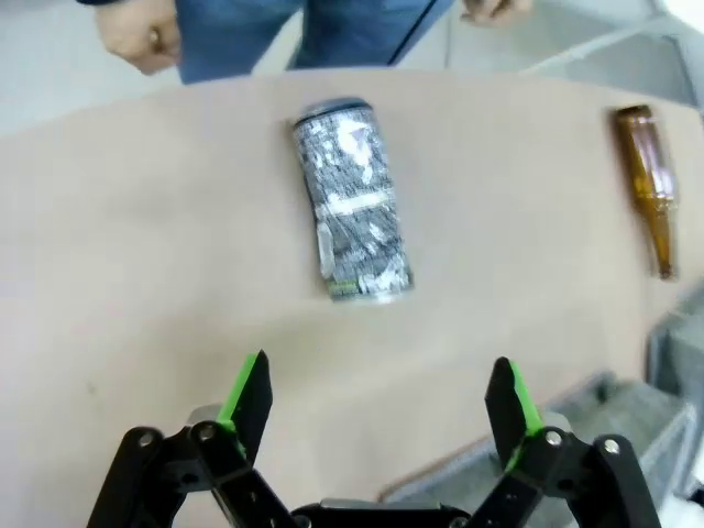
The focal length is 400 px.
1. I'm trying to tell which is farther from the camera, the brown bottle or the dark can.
the brown bottle
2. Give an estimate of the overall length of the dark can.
0.111 metres
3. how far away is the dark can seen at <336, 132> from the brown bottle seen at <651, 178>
0.349 metres
